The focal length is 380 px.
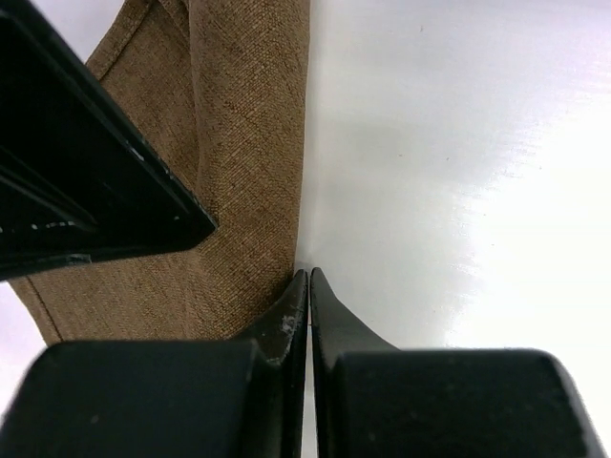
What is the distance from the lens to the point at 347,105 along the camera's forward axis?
148 millimetres

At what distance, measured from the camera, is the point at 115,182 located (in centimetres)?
8.8

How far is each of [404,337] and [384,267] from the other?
2.8 cm

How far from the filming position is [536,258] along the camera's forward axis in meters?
0.131

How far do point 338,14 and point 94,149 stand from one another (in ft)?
0.368

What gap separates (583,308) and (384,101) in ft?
0.335

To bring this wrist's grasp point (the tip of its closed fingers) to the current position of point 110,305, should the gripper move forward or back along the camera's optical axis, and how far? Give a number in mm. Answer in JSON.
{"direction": "forward", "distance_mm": 34}

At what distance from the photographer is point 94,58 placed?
0.168 m

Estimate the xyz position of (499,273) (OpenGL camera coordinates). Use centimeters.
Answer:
(6.8, -1.5, -13.5)

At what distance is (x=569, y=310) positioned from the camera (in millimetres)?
128

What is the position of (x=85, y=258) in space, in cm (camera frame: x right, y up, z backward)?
(-5.7, -0.7, -9.4)

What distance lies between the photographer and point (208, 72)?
0.134 metres

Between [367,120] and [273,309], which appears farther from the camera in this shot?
[367,120]

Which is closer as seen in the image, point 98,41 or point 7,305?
point 98,41

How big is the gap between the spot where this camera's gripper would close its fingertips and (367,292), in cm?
2.5

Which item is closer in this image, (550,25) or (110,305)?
(550,25)

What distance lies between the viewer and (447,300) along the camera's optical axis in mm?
140

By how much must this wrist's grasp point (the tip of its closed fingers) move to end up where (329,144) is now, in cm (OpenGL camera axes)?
(0.9, 5.3, -0.1)

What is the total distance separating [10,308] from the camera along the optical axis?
206 millimetres

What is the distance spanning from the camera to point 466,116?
0.136 m

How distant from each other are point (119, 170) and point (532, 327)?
0.140 m

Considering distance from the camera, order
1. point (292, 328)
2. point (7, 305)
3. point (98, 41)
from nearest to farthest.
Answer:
point (292, 328)
point (98, 41)
point (7, 305)

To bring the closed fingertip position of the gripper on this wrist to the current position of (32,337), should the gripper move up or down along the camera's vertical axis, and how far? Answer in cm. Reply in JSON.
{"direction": "down", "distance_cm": 4.0}

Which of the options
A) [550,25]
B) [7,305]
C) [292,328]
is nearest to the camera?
[292,328]

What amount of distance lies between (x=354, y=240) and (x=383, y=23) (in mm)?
85

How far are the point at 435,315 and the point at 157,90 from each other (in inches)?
5.95

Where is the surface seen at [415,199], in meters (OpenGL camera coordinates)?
(0.040, 0.012, -0.142)
